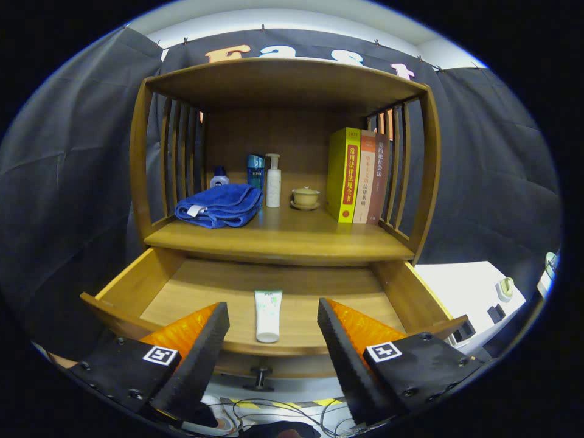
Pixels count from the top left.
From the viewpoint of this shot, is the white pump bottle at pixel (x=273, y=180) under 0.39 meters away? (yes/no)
No.
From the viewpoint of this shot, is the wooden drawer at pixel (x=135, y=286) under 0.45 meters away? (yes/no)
Yes.
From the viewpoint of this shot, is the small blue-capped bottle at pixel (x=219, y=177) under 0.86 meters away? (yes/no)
Yes.
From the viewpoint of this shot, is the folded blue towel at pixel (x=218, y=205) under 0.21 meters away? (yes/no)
No.
